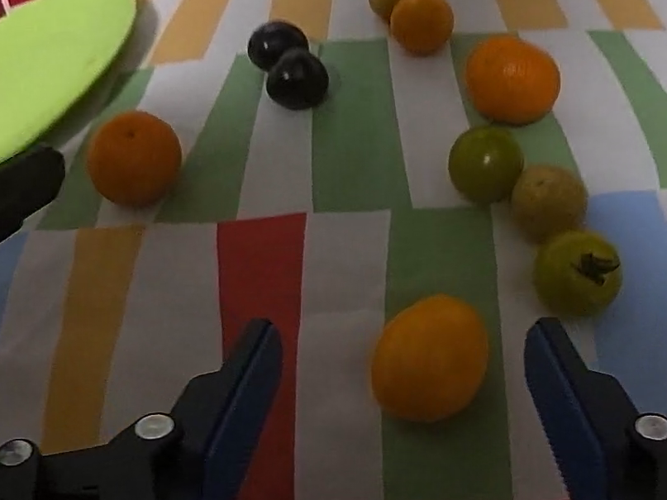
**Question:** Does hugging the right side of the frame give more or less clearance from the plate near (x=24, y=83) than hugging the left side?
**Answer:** more

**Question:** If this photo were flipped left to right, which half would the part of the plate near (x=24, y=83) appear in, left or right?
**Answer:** right

